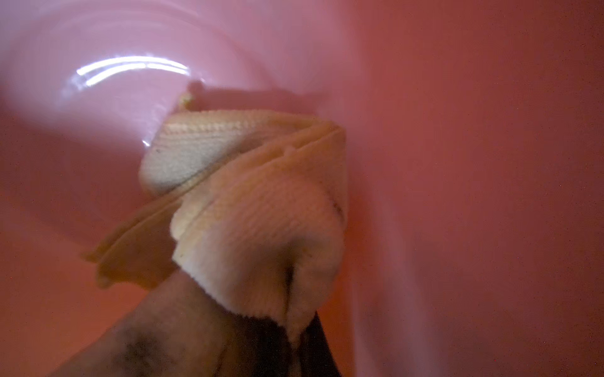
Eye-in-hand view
Find the distance between the spot at pixel 69,141 and the camera. Roughly is fine. Say it as you would aloud.
Answer:
seventy-nine millimetres
Kindly provide the distance between the spot at pixel 304,340 and the spot at pixel 106,15. Roughly is fine. Say it as you would aloud.
Answer:
one hundred thirteen millimetres
From this vantage point, how far off is the spot at pixel 153,99? Roughly is fine. Say it as you would aloud.
Answer:
seventy-eight millimetres
